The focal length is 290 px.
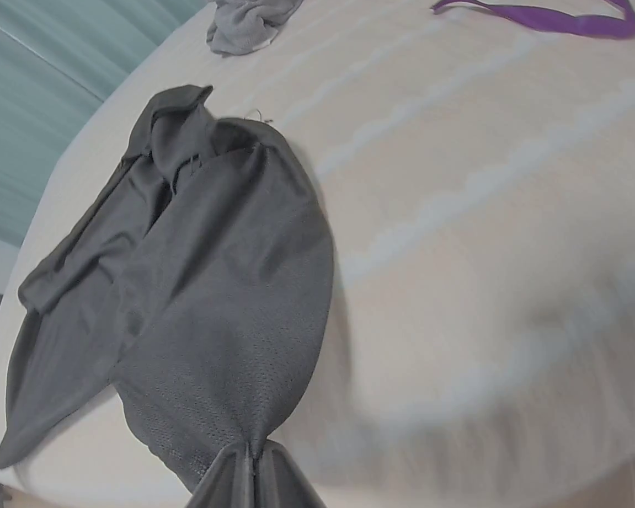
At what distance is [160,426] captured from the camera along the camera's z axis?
117 millimetres

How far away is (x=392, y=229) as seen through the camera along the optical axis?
147 mm

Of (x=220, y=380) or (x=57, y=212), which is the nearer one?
(x=220, y=380)

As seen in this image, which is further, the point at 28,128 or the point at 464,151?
the point at 28,128

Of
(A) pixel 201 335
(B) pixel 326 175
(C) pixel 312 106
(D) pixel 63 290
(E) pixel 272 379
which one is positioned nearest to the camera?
(E) pixel 272 379

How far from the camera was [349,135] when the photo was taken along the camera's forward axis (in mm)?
191

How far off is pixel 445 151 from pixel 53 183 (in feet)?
4.234

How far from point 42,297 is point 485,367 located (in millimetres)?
525

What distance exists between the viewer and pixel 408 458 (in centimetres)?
9.8

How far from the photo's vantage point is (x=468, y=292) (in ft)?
0.390

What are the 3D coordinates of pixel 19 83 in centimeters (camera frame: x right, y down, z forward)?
(-148.9, -102.7, 89.8)

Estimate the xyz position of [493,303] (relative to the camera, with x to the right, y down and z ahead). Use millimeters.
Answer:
(74, 18, 113)

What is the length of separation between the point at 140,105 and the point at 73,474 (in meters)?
0.671

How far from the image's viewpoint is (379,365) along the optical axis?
11.9cm

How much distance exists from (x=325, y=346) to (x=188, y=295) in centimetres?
8.7

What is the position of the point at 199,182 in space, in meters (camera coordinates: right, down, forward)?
(-0.081, -0.052, 0.190)

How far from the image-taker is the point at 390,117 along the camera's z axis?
0.183 meters

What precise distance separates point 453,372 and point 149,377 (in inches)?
6.11

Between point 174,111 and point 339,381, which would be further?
point 174,111

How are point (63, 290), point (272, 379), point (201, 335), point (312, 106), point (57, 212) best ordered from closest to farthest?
point (272, 379) → point (201, 335) → point (312, 106) → point (63, 290) → point (57, 212)

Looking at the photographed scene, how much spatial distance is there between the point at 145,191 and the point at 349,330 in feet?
0.838

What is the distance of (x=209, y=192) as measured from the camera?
7.28 inches

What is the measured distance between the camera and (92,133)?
0.747m
